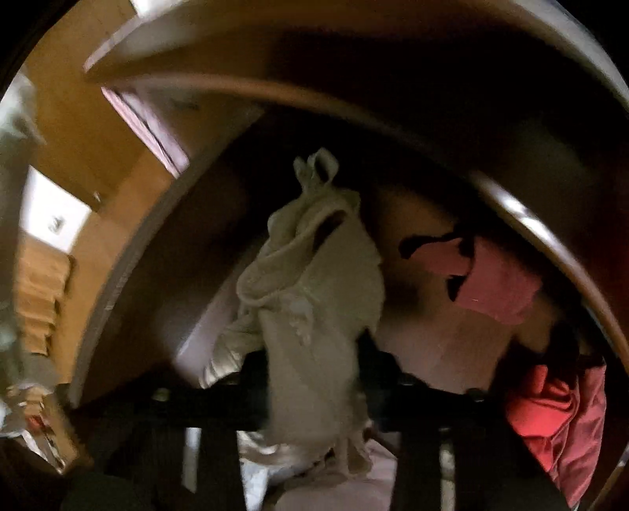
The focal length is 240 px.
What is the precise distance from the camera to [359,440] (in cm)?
7.9

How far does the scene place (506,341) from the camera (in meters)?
0.12

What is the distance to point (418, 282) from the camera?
133 mm

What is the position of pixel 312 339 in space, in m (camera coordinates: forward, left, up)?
(0.089, 0.002, -0.027)

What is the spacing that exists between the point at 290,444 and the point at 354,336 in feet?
0.17

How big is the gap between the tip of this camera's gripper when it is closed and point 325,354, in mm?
42

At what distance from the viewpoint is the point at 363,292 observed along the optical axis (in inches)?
4.01

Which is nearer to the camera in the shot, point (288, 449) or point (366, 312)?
point (288, 449)

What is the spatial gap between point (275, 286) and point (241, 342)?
2.8 centimetres

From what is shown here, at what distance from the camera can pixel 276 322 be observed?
0.09 metres

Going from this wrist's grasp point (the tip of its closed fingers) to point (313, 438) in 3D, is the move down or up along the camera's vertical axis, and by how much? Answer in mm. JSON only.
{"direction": "down", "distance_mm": 24}

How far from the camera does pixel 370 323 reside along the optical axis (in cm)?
10.0

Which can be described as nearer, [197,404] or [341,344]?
[197,404]

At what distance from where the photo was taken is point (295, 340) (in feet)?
0.29

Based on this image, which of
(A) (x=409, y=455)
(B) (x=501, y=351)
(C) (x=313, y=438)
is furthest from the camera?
(B) (x=501, y=351)

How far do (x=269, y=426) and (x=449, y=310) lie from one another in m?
0.12

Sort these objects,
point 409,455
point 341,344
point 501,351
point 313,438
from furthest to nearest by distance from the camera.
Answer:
point 501,351 > point 341,344 > point 313,438 > point 409,455

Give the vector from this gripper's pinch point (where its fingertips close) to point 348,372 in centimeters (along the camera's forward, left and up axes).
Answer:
(-4.4, -1.0, -0.3)

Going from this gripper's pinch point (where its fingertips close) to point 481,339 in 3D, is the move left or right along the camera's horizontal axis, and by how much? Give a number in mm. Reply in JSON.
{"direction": "right", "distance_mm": 101}

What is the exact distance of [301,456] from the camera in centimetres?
7.1

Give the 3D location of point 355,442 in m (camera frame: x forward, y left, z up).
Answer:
(0.078, -0.015, -0.070)

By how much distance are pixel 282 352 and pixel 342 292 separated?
0.03m

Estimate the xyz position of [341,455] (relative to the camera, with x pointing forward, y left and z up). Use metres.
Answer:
(0.075, -0.009, -0.075)

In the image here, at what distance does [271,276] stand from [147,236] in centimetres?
6.1

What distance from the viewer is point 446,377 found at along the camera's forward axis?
120mm
